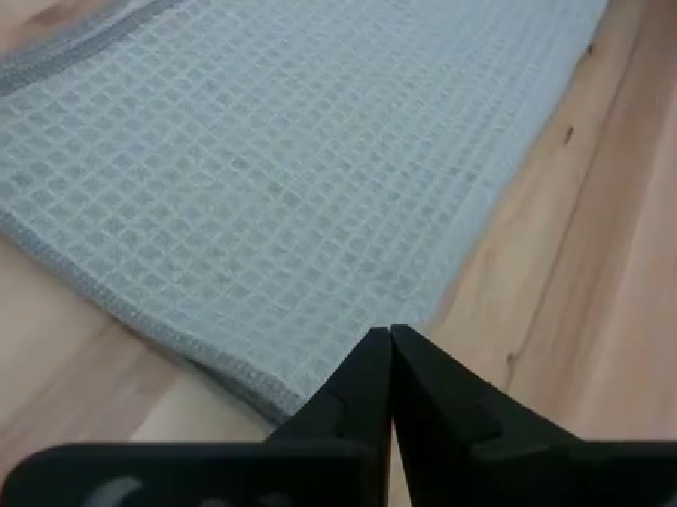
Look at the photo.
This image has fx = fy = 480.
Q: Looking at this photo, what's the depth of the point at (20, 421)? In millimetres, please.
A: around 132mm
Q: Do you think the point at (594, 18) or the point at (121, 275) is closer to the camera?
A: the point at (121, 275)
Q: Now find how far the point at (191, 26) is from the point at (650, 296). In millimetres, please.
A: around 238mm
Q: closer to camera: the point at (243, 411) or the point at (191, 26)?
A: the point at (243, 411)
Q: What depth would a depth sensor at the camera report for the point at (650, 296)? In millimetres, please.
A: around 217mm
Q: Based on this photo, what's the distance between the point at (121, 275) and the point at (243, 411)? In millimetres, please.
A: around 59mm
